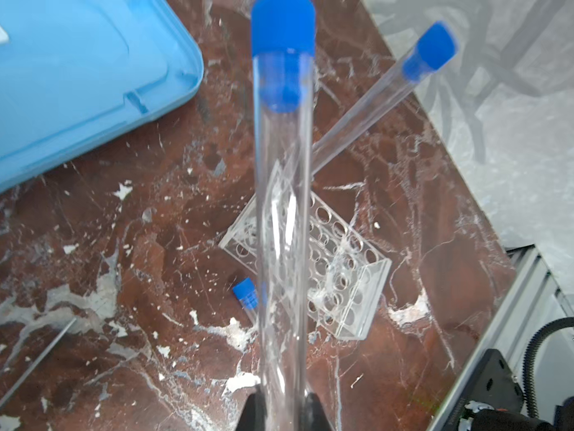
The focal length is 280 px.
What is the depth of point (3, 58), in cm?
18.6
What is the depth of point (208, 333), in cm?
20.8
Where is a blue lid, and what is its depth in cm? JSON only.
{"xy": [282, 19], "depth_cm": 6.2}
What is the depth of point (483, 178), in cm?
46.0
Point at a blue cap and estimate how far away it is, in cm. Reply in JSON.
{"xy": [435, 49], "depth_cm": 12.2}
